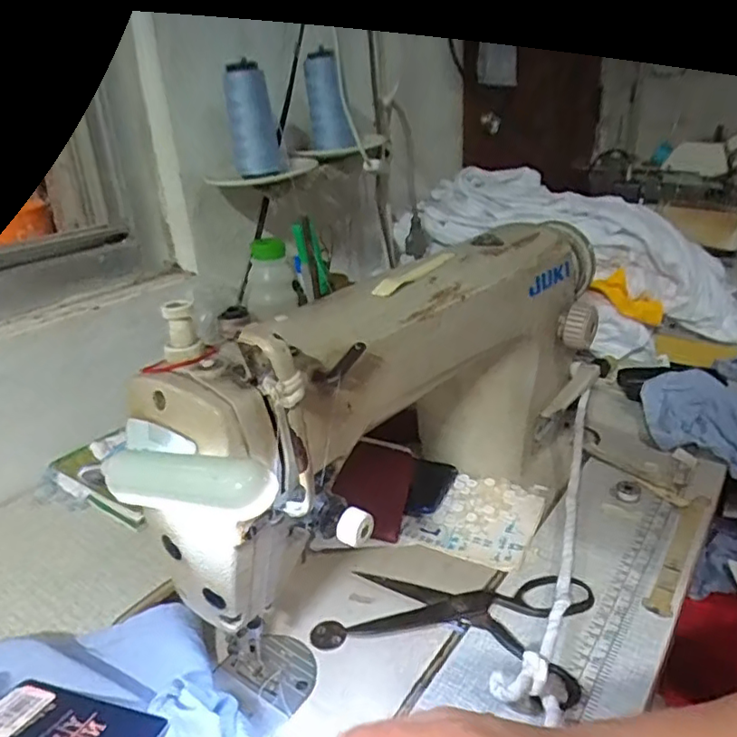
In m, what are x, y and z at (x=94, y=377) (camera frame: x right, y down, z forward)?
(-0.285, 0.009, 0.624)

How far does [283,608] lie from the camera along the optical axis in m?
0.434

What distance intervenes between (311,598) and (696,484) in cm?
36.4

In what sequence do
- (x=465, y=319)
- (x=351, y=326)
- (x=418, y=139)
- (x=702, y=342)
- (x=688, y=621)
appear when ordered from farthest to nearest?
(x=418, y=139)
(x=702, y=342)
(x=688, y=621)
(x=465, y=319)
(x=351, y=326)

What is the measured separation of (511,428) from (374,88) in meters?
0.483

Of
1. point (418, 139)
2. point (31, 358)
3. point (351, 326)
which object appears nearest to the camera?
point (351, 326)

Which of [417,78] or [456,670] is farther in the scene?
[417,78]

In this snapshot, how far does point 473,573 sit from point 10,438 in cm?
43.7

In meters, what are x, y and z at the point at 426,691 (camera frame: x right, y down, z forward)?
(0.036, 0.199, 0.370)

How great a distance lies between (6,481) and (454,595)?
16.87 inches

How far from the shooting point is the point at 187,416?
276 mm

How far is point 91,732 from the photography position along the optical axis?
32.6 cm

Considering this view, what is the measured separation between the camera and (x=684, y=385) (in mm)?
659

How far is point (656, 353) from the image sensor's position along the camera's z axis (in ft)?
2.709

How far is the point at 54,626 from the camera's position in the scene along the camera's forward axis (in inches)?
16.92

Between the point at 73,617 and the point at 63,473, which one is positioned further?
the point at 63,473

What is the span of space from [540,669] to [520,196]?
657 mm

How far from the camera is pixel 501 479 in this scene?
1.839 feet

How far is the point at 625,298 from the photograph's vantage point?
2.686 ft

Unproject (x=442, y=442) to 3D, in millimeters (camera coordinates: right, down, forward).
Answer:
(70, 70, 570)

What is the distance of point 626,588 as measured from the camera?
43.9cm

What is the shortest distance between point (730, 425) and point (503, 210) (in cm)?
40.0

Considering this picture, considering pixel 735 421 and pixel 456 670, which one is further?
pixel 735 421
